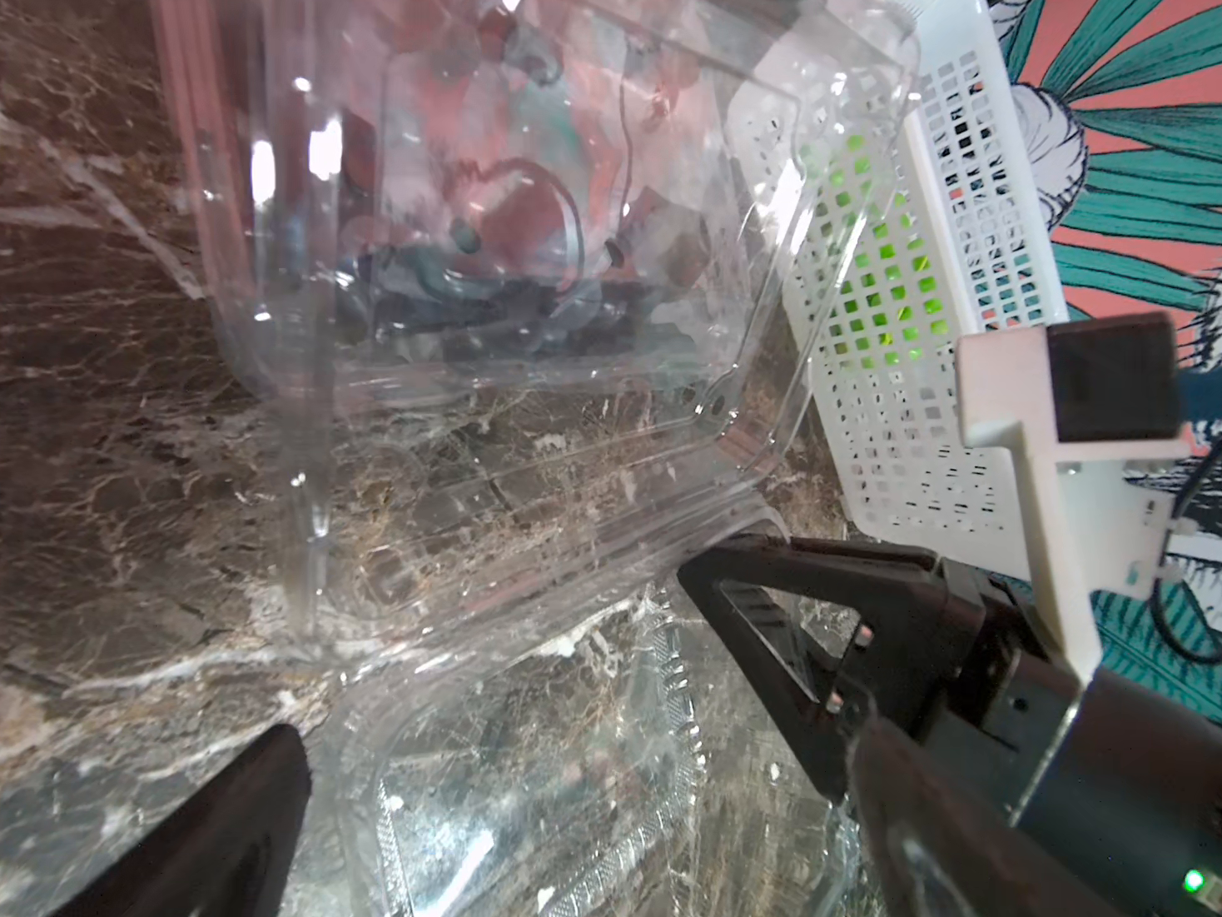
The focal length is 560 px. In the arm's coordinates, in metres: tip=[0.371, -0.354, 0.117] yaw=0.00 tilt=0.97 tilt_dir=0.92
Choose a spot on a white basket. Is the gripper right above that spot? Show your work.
White basket: at (951, 269)
Going straight down, the gripper lands at: (358, 680)
Error right in the image ≈ 0.213 m
Error up in the image ≈ 0.155 m
Image right, in the arm's axes = (cos(yaw), sin(yaw)) = (cos(0.00), sin(0.00)) = (1.000, 0.000)
Image up, in the arm's axes = (-sin(yaw), cos(yaw)) = (0.000, 1.000)
Move = error right · image right + error up · image up = 0.213 · (1.000, 0.000) + 0.155 · (0.000, 1.000) = (0.213, 0.155) m
New position = tip + move = (0.371, -0.354) + (0.213, 0.155) = (0.584, -0.199) m
Length of the move = √(0.213² + 0.155²) = 0.263 m
Lined up (within 0.02 m)? 0.263 ≥ 0.02, so no
